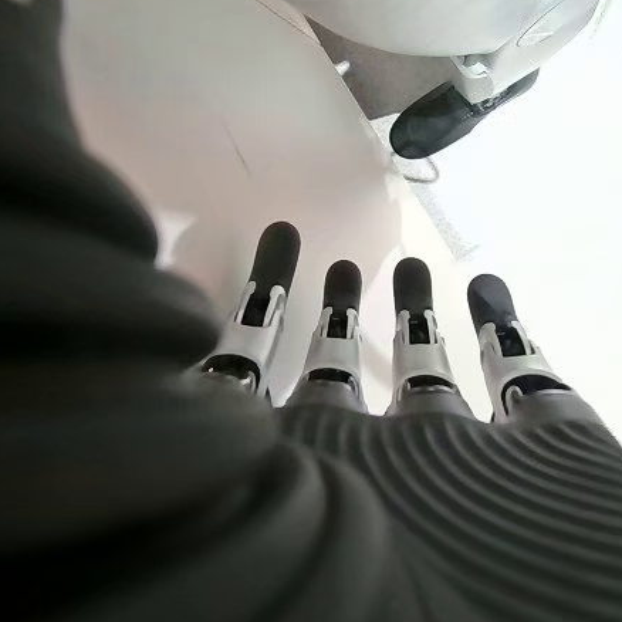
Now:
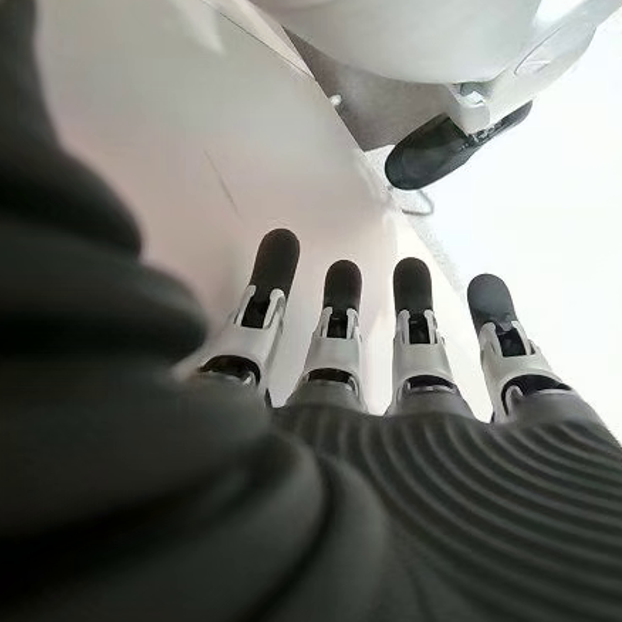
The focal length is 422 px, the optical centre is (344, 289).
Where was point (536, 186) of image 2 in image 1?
[539, 156]
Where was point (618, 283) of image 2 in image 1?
[616, 253]
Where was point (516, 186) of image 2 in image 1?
[519, 156]
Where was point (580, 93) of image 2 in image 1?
[587, 60]
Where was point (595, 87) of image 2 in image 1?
[603, 55]
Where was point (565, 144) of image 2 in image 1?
[570, 113]
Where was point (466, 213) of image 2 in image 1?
[469, 183]
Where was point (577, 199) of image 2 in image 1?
[579, 169]
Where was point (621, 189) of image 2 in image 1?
out of view
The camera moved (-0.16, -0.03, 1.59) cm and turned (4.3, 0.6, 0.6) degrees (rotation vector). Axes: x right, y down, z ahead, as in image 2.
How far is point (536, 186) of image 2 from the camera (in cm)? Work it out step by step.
Match in image 1: (539, 156)
Lens distortion: small
Corrected for the turn = (539, 156) rotated by (-4.3, -0.6, -0.6) degrees = (529, 189)
Parallax in x = 529 - 536 = -7 px, too small to triangulate
Estimated depth ≈ 48.6 cm
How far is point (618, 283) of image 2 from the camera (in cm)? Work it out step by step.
Match in image 1: (616, 253)
Lens distortion: small
Corrected for the turn = (616, 253) rotated by (-4.3, -0.6, -0.6) degrees = (609, 282)
Parallax in x = 609 - 618 = -9 px, too small to triangulate
Estimated depth ≈ 48.5 cm
